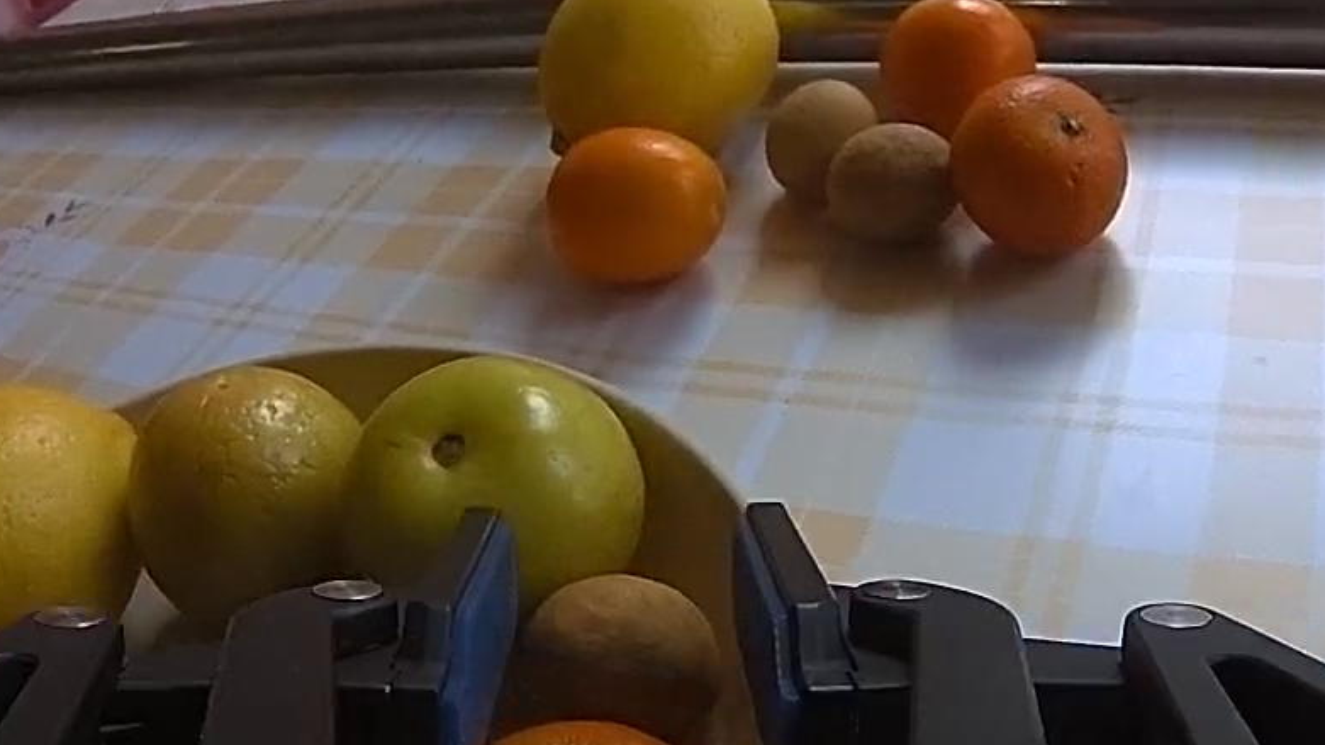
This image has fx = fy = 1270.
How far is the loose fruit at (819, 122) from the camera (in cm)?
30.2
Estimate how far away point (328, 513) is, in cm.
20.0
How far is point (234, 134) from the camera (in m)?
0.42
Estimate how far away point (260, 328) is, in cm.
31.3
